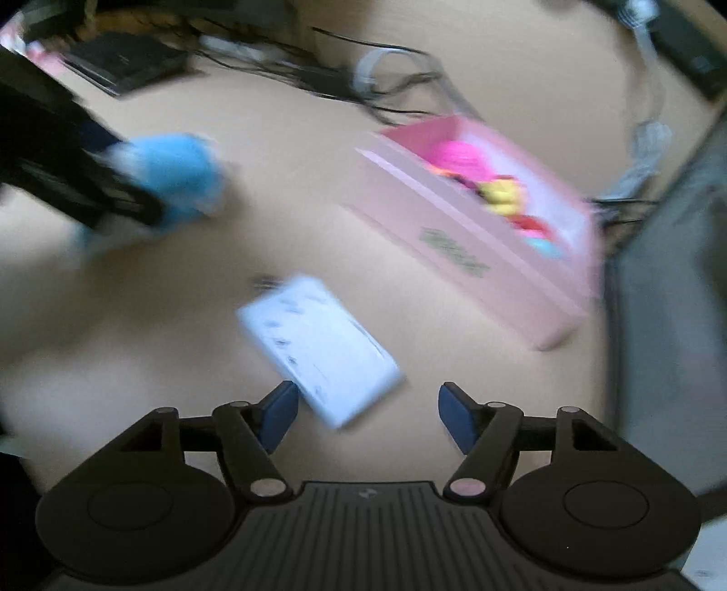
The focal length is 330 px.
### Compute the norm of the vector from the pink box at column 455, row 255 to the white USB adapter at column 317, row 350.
122 mm.

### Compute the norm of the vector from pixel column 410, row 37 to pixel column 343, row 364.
464 mm.

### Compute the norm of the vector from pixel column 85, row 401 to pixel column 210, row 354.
80 mm.

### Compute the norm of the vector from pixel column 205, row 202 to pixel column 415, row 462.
213 mm.

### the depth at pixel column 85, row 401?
131 mm.

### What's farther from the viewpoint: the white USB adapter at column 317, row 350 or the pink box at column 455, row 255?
The pink box.

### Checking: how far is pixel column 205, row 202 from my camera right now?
210 mm.

